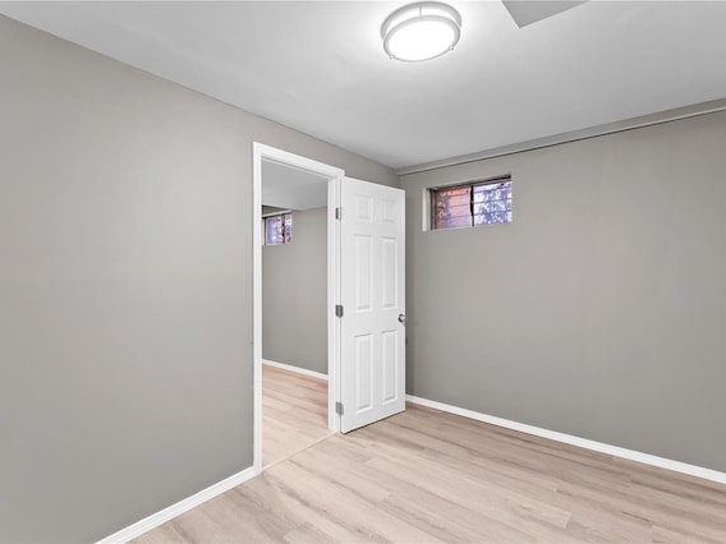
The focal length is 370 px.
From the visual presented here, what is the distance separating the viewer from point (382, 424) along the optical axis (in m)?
3.35

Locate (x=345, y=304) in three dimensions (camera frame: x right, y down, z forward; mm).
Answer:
(-148, 277, 3148)

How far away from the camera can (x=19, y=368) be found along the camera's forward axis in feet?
5.19

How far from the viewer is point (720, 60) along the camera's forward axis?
196cm

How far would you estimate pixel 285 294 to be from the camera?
528 centimetres

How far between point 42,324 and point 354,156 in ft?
8.52

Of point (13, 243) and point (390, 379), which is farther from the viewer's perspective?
point (390, 379)

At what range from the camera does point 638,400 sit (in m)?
2.74

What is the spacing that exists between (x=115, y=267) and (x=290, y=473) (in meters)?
1.70

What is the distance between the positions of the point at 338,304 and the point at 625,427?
2352mm

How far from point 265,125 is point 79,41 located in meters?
1.10

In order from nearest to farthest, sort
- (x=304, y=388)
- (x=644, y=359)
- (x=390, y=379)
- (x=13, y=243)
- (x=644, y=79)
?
(x=13, y=243)
(x=644, y=79)
(x=644, y=359)
(x=390, y=379)
(x=304, y=388)

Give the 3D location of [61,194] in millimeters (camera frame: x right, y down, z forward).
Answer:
(-1405, -360, 1711)

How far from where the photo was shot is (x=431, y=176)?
3792 mm

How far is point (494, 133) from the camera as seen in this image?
2.96m

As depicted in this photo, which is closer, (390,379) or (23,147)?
(23,147)

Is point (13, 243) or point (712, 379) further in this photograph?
point (712, 379)

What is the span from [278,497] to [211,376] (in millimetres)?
832

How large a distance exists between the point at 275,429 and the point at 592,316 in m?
2.74

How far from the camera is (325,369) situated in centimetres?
477

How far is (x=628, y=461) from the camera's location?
107 inches

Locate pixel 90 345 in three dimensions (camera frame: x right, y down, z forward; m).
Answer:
(-1.33, 0.36, 1.79)

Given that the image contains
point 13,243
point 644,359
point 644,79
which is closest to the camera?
point 13,243
